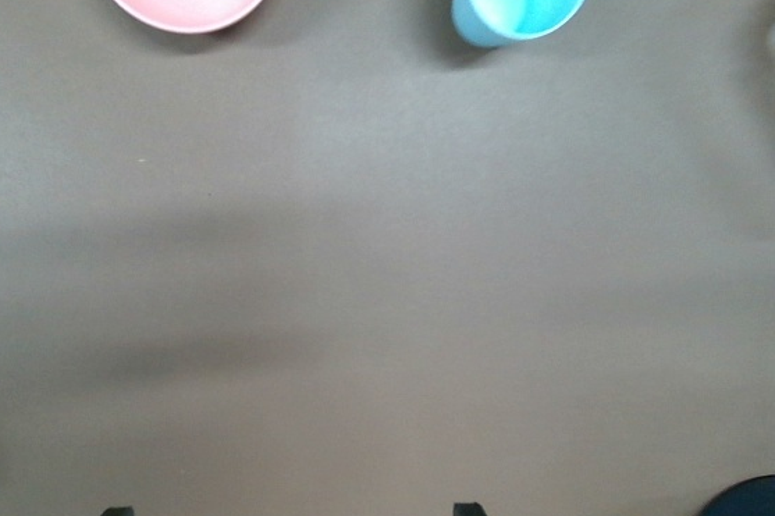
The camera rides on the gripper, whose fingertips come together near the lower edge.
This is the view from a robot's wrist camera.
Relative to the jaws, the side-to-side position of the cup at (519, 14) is 146 mm to the right.
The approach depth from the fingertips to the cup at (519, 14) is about 246 mm.
